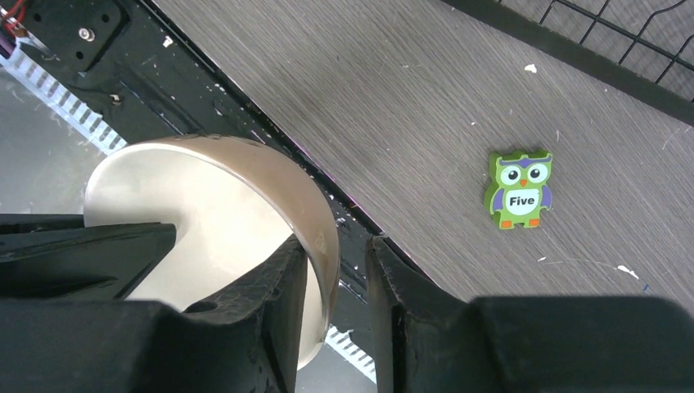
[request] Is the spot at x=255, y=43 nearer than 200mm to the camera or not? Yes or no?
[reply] no
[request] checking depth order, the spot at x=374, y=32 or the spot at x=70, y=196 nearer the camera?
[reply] the spot at x=374, y=32
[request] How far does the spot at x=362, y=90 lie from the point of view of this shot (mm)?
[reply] 307mm
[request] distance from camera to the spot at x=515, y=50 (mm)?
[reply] 291mm
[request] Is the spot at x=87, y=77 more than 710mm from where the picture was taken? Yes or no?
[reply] no
